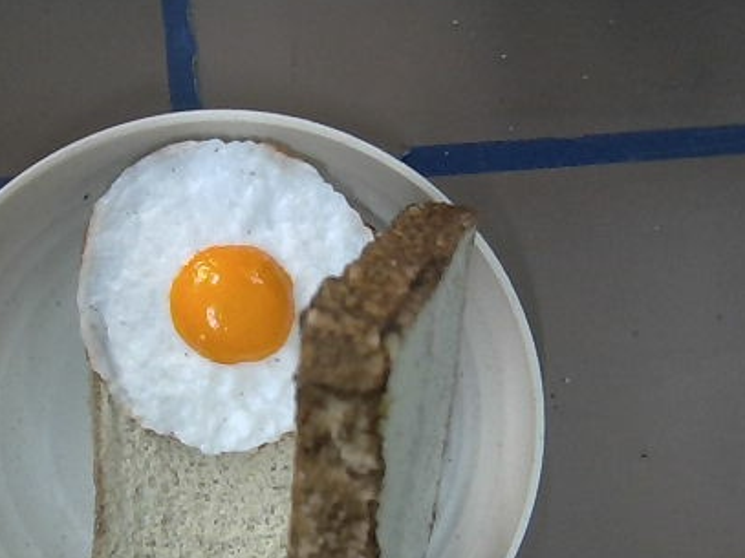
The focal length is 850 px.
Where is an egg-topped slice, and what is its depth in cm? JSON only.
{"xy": [216, 236], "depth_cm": 24.5}
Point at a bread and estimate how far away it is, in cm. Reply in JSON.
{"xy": [383, 324], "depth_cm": 16.0}
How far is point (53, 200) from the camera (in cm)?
24.4
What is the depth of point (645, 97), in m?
0.282
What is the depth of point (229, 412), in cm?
25.3
